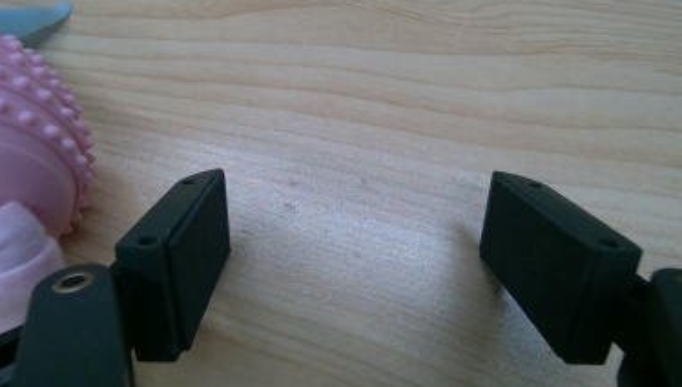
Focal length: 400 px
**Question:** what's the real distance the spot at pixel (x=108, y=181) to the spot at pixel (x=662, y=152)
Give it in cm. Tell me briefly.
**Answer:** About 16.4 centimetres.

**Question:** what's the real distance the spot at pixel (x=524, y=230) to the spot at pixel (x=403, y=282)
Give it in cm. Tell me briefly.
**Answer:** About 3.3 centimetres.

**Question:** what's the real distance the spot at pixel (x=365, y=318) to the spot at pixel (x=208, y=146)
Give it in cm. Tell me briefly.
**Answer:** About 6.6 centimetres.

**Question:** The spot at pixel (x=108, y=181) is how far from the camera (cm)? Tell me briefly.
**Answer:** About 11.0 centimetres.

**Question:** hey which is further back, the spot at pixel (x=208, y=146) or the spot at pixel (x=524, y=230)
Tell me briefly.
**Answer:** The spot at pixel (x=208, y=146) is deeper.

